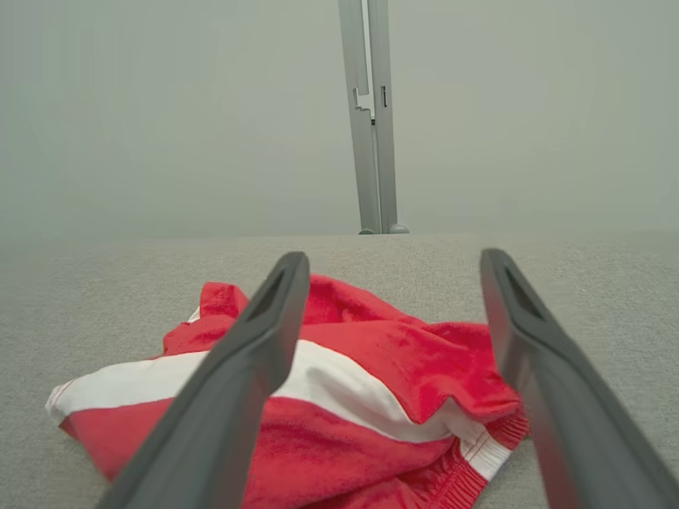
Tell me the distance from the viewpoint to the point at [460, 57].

63.1 cm.

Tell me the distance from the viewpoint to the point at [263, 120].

71.9 cm.

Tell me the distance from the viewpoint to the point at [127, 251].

51.0 cm.

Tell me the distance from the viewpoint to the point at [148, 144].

77.1 cm.

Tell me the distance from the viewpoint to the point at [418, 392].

21.5 cm.

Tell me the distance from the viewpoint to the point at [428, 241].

45.5 cm.

